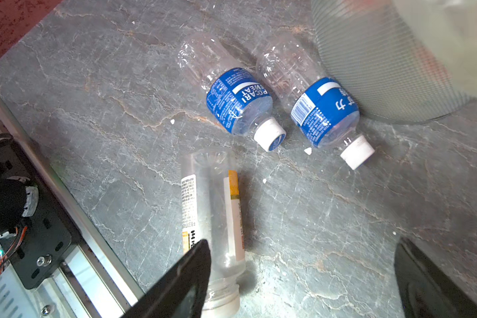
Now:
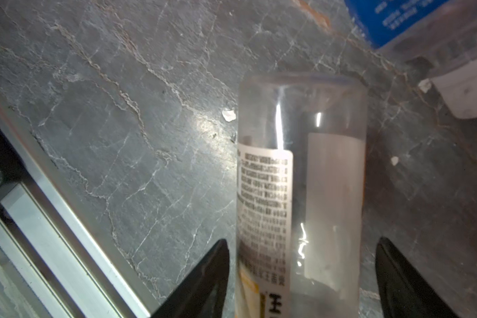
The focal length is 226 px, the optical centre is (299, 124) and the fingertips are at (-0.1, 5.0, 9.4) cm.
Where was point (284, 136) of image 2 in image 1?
[193, 171]
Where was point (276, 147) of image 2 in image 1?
[190, 175]
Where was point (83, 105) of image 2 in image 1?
[115, 193]
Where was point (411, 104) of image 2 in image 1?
[267, 153]
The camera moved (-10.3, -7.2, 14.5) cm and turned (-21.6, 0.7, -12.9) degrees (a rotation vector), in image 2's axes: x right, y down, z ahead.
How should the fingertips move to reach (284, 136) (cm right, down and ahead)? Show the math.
Match in image 1: (193, 171)
Lens distortion: small
Without the rotation = (193, 171) rotated by (21.6, -0.7, 12.9) degrees = (190, 60)
Shift in x = 190 - 284 = -94 px
Pixels from centre = 190 - 299 = -109 px
Depth = (focal length · move right - pixels from centre · move ahead) / shift = (226 · (-10.3) - (-109) · 14.5) / (-94) = (-2327.8 - (-1580.5)) / (-94) = -747.3 / (-94) = 7.9 cm
Right of the camera = (x - centre x) · depth / focal length = (284 - 299) · 7.9 / 226 = -0.5 cm
Down from the camera = (y - centre y) · depth / focal length = (136 - 124) · 7.9 / 226 = 0.4 cm
From the fingertips = (right, down, depth) - fingertips = (-0.5, 0.4, 7.9) - (-0.1, 5.0, 9.4) = (-0.4, -4.6, -1.5) cm
Is that point where the fingertips would close? no
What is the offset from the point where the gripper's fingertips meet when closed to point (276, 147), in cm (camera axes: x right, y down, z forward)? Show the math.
Match in image 1: (190, 175)
Lens distortion: small
Without the rotation = (190, 175) rotated by (21.6, -0.7, 12.9) degrees = (187, 63)
Shift in x = 187 - 276 = -89 px
Pixels from centre = 187 - 299 = -112 px
Depth = (focal length · move right - pixels from centre · move ahead) / shift = (226 · (-10.3) - (-112) · 14.5) / (-89) = (-2327.8 - (-1624)) / (-89) = -703.8 / (-89) = 7.9 cm
Right of the camera = (x - centre x) · depth / focal length = (276 - 299) · 7.9 / 226 = -0.8 cm
Down from the camera = (y - centre y) · depth / focal length = (147 - 124) · 7.9 / 226 = 0.8 cm
From the fingertips = (right, down, depth) - fingertips = (-0.8, 0.8, 7.9) - (-0.1, 5.0, 9.4) = (-0.7, -4.2, -1.5) cm
Is that point where the fingertips would close? no
